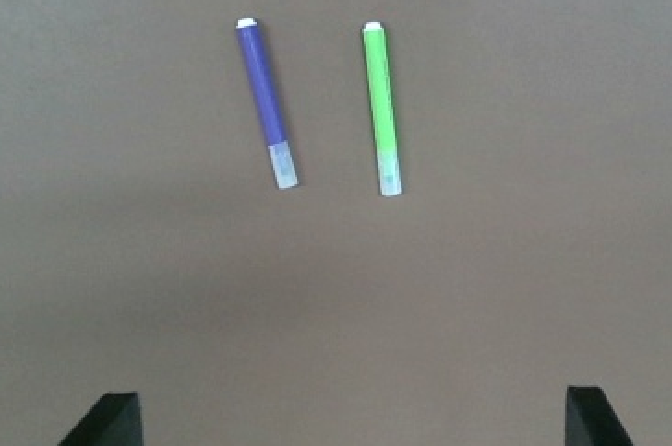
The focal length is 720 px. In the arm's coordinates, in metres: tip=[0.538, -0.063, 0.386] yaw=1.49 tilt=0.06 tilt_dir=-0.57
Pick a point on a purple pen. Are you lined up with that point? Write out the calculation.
Purple pen: at (255, 56)
Spot straight below the gripper: (404, 141)
Offset right in the image ≈ -0.110 m
Offset up in the image ≈ 0.068 m
Image right, in the arm's axes = (cos(yaw), sin(yaw)) = (cos(1.49), sin(1.49)) = (0.081, 0.997)
Image up, in the arm's axes = (-sin(yaw), cos(yaw)) = (-0.997, 0.081)
Move = offset right × image right + offset up × image up = -0.110 × (0.081, 0.997) + 0.068 × (-0.997, 0.081) = (-0.077, -0.104) m
Goal = tip + move = (0.538, -0.063) + (-0.077, -0.104) = (0.461, -0.167) m
Distance to move = √((-0.077)² + (-0.104)²) = 0.129 m
Lined up (within 0.02 m)? 0.129 ≥ 0.02, so no
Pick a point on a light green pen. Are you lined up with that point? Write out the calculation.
Light green pen: at (373, 32)
Spot straight below the gripper: (404, 141)
Offset right in the image ≈ -0.021 m
Offset up in the image ≈ 0.085 m
Image right, in the arm's axes = (cos(yaw), sin(yaw)) = (cos(1.49), sin(1.49)) = (0.081, 0.997)
Image up, in the arm's axes = (-sin(yaw), cos(yaw)) = (-0.997, 0.081)
Move = offset right × image right + offset up × image up = -0.021 × (0.081, 0.997) + 0.085 × (-0.997, 0.081) = (-0.086, -0.014) m
Goal = tip + move = (0.538, -0.063) + (-0.086, -0.014) = (0.452, -0.077) m
Distance to move = √((-0.086)² + (-0.014)²) = 0.087 m
Lined up (within 0.02 m)? 0.087 ≥ 0.02, so no
